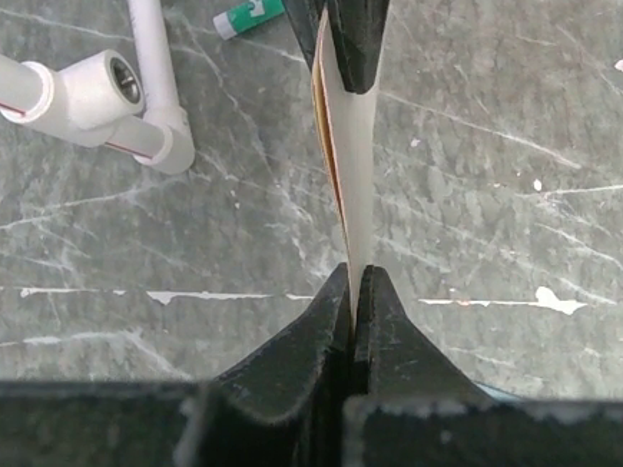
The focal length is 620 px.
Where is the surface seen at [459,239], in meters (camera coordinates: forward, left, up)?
(0.441, -0.108, -0.005)

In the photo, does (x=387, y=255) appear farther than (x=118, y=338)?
No

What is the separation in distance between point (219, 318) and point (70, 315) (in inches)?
5.01

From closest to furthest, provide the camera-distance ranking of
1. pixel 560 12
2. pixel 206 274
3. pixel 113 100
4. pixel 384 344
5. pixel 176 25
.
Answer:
1. pixel 384 344
2. pixel 113 100
3. pixel 560 12
4. pixel 206 274
5. pixel 176 25

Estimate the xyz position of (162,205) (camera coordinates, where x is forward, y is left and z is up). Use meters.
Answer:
(0.512, 0.117, 0.023)

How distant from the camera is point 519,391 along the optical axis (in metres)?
0.42

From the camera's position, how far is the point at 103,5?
0.55 metres

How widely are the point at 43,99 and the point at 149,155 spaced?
114 mm

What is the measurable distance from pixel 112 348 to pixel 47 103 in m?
0.23

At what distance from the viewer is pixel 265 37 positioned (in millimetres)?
502

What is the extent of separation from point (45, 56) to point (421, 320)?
0.40m

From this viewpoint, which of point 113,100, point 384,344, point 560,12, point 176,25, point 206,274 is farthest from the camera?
point 176,25

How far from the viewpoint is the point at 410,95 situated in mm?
462

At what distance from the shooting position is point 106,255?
521 millimetres

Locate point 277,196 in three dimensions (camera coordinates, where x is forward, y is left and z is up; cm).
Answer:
(48.4, 2.5, 2.9)

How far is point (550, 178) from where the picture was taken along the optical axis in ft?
1.40

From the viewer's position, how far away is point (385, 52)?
0.47 m

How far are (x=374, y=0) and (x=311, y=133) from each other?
363 millimetres

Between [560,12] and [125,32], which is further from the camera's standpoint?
[125,32]

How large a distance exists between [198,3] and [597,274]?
15.11 inches

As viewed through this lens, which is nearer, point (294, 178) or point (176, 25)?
point (294, 178)

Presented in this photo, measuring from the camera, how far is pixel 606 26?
1.392 ft

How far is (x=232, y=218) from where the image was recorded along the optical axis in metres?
0.49
